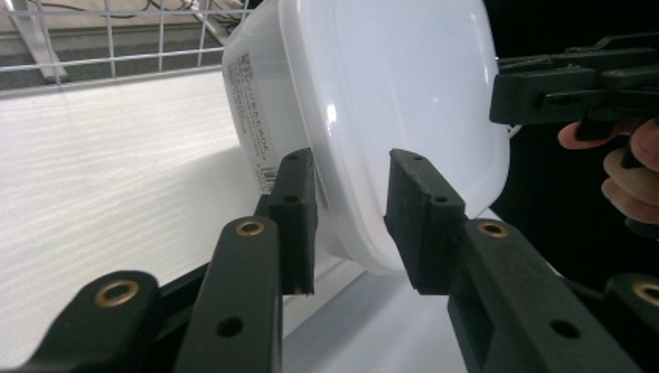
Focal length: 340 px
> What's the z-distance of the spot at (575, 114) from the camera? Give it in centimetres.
17.2 cm.
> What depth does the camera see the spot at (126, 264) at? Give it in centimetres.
30.3 cm.
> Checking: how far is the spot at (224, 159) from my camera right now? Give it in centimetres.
43.0 cm.
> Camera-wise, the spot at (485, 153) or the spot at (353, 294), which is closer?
The spot at (485, 153).
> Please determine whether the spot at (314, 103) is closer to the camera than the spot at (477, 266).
No.
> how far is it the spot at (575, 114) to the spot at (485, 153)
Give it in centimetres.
6.5 cm.
